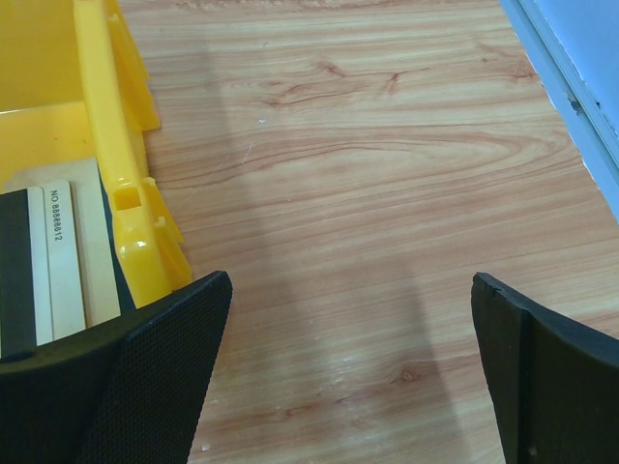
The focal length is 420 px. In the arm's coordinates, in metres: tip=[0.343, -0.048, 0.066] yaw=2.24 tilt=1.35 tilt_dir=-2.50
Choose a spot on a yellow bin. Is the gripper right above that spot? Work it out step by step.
Yellow bin: at (55, 96)
Going straight down, the gripper lands at: (338, 320)
Gap right in the picture ≈ -0.150 m
Gap up in the picture ≈ 0.105 m
Picture right, in the arm's axes = (cos(yaw), sin(yaw)) = (cos(2.24), sin(2.24)) = (-0.620, 0.784)
Picture up, in the arm's axes = (-sin(yaw), cos(yaw)) = (-0.784, -0.620)
Move = gap right × picture right + gap up × picture up = -0.150 × (-0.620, 0.784) + 0.105 × (-0.784, -0.620) = (0.011, -0.183) m
Goal = tip + move = (0.343, -0.048) + (0.011, -0.183) = (0.354, -0.231) m
Distance to move = √(0.011² + (-0.183)²) = 0.183 m
Lined up (within 0.02 m)? 0.183 ≥ 0.02, so no
